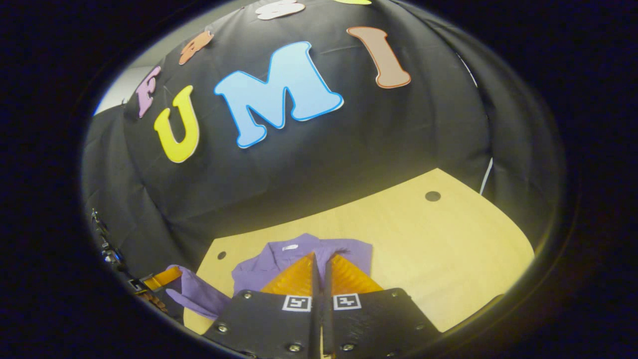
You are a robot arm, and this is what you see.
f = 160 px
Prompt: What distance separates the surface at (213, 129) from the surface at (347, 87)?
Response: 441mm

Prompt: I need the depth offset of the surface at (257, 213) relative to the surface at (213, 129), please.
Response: It's 160mm farther away.

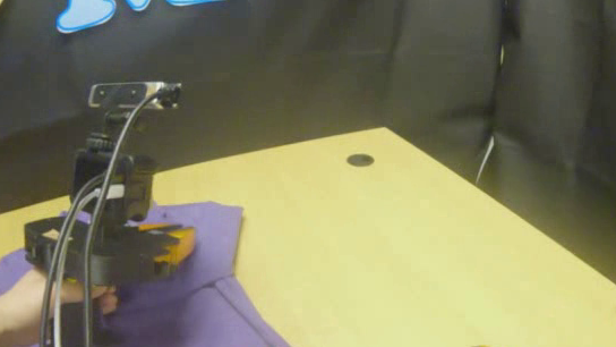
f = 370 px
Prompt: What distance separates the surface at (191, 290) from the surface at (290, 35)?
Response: 539mm

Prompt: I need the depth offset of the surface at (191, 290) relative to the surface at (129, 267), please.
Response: It's 129mm farther away.

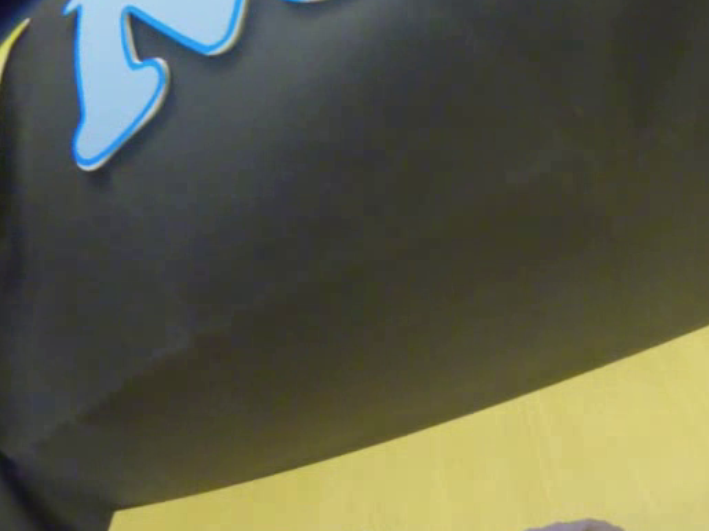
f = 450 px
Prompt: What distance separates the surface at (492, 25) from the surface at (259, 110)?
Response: 135mm

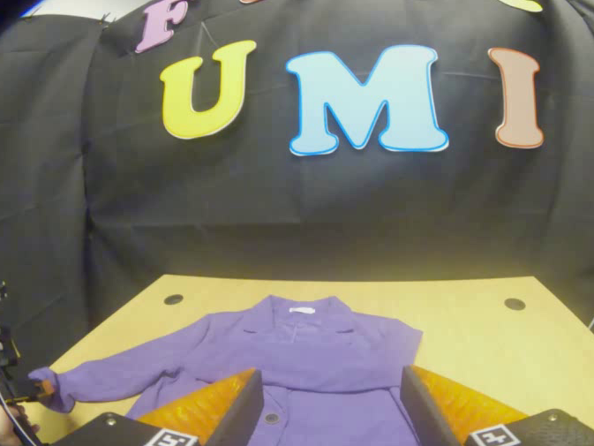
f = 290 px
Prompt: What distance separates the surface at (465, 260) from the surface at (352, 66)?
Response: 590mm

